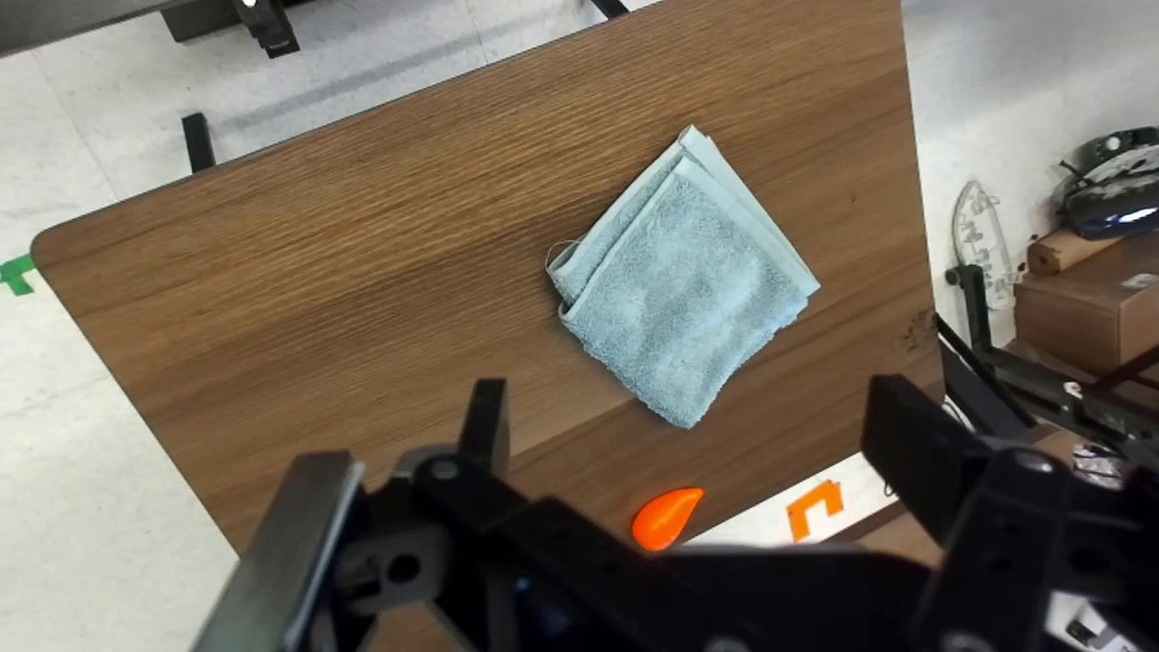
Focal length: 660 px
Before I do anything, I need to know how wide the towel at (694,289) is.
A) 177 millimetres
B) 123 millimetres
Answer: A
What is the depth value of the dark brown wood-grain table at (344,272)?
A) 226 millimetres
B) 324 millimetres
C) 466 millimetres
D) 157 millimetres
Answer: C
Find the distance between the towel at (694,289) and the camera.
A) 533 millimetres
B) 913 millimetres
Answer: A
